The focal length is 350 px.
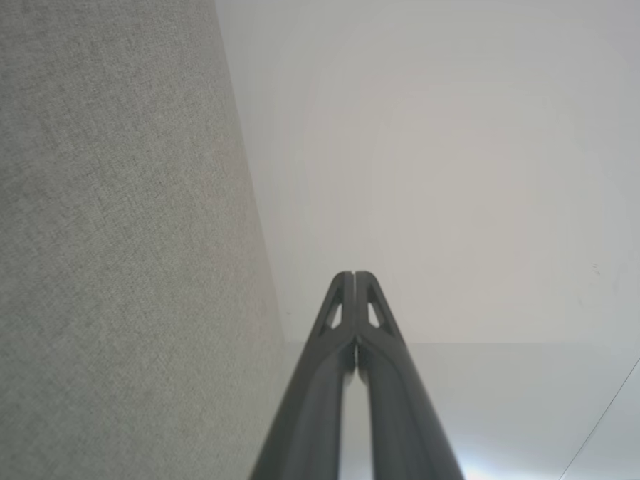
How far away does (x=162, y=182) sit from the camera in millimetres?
232

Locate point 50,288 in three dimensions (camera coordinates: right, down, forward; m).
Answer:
(-0.115, 0.020, 0.159)

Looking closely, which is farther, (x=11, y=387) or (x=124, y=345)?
(x=124, y=345)

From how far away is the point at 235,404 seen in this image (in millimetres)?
334

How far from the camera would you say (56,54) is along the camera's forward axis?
0.525ft

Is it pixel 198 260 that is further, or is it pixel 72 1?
pixel 198 260

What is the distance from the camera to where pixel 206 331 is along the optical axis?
0.284m

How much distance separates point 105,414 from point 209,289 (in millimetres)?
118

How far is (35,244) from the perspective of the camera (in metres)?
0.154

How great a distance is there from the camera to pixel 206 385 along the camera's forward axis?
0.920 ft

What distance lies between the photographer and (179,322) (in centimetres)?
24.8

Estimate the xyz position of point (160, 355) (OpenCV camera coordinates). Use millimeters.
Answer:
(-97, 71, 227)

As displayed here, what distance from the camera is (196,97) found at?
0.926 feet

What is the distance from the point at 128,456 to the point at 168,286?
0.095 metres

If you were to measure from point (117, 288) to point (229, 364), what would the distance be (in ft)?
0.523

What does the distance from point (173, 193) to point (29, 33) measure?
0.371 feet

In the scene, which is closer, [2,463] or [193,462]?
[2,463]

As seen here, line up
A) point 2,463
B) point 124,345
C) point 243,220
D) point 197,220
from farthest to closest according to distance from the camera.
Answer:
point 243,220 > point 197,220 > point 124,345 > point 2,463

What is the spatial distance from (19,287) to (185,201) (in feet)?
0.401

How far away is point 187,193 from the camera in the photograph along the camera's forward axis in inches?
10.25

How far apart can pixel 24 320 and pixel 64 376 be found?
0.110ft

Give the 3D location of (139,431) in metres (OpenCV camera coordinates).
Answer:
(-0.101, 0.108, 0.209)

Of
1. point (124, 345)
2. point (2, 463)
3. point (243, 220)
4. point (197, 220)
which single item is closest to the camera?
point (2, 463)
